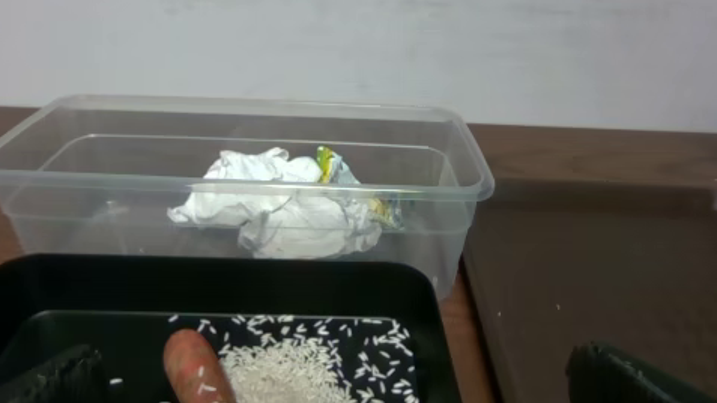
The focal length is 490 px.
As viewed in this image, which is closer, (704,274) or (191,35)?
(704,274)

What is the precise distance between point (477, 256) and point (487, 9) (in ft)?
1.021

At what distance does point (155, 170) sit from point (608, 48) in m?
0.519

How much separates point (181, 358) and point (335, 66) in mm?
412

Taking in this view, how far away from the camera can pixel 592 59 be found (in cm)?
58.7

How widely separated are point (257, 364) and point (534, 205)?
0.973ft

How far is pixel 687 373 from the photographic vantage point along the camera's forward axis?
12.00 inches

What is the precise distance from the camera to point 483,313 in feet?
1.080

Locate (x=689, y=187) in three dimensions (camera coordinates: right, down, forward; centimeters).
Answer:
(33.8, -1.5, 51.2)

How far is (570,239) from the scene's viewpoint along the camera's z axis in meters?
0.416

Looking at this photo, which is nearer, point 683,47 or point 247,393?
point 247,393

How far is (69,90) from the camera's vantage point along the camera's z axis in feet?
1.920

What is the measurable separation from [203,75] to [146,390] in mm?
412

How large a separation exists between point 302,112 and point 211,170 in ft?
0.285

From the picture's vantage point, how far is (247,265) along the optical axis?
307mm

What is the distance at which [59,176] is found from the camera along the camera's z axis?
27.1 centimetres

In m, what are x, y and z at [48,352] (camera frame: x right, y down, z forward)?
(-0.186, 0.091, 0.283)

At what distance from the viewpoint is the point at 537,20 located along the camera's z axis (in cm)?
56.2

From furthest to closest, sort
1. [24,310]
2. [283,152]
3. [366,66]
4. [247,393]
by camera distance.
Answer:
[366,66]
[283,152]
[24,310]
[247,393]

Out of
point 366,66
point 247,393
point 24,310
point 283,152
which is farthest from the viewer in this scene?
point 366,66

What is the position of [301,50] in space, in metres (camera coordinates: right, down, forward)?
(-0.068, -0.178, 0.570)

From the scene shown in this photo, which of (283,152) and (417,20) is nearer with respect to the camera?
(283,152)

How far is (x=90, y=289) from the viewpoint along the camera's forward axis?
12.07 inches
